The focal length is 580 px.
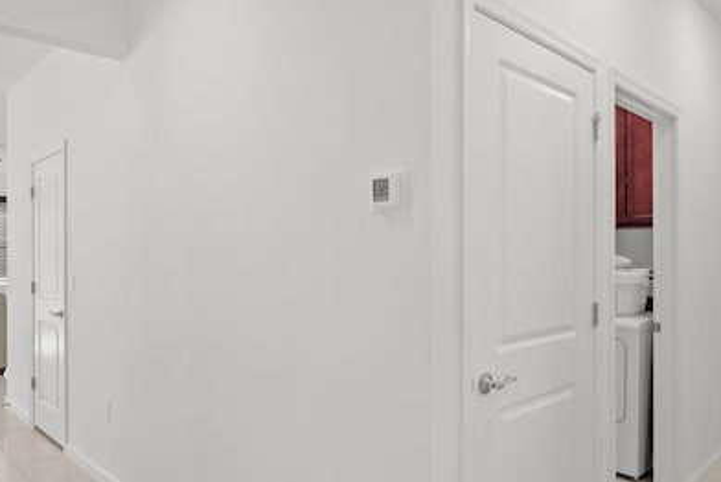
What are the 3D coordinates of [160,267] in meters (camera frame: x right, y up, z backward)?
(-0.95, -0.13, -2.81)

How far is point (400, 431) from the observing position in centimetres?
162

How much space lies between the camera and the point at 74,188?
3.81 m

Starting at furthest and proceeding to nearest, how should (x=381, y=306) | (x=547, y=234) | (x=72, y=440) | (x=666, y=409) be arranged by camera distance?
(x=72, y=440) > (x=666, y=409) > (x=547, y=234) > (x=381, y=306)

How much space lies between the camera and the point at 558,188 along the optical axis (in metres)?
2.09

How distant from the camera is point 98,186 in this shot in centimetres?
348

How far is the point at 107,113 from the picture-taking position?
341 centimetres

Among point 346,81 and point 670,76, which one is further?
point 670,76

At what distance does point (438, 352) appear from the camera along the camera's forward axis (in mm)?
1564

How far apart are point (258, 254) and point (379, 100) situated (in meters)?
0.79

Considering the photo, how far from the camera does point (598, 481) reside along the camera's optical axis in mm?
2231

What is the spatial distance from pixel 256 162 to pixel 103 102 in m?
1.72

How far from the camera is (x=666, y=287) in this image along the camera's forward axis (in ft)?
9.93

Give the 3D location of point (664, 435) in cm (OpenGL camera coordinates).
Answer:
(163, -104, -296)

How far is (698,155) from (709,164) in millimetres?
210

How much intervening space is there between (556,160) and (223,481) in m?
1.83

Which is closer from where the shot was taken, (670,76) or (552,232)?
(552,232)

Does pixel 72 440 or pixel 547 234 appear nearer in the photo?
pixel 547 234

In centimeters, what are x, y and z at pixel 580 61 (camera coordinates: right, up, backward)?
(84, 68, -223)

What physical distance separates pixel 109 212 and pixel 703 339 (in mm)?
3510

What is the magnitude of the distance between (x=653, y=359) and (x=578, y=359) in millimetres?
1232

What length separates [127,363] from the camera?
3.09 m

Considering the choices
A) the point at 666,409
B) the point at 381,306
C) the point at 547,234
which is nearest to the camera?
the point at 381,306
